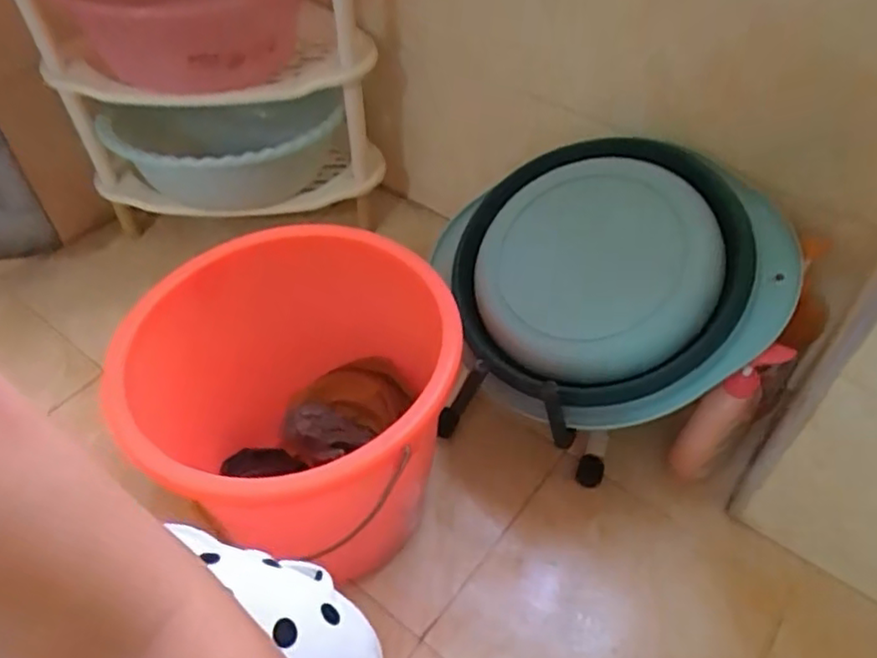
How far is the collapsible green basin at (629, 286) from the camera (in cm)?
77.0
